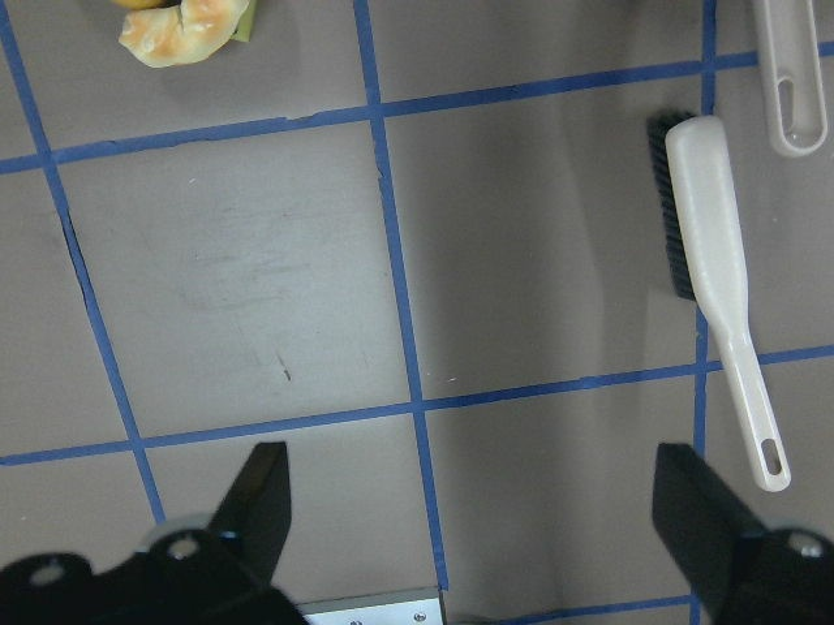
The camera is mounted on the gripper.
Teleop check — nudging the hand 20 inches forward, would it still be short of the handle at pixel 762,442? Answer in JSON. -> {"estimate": false}
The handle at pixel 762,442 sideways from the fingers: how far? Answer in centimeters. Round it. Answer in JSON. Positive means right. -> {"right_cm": 23}
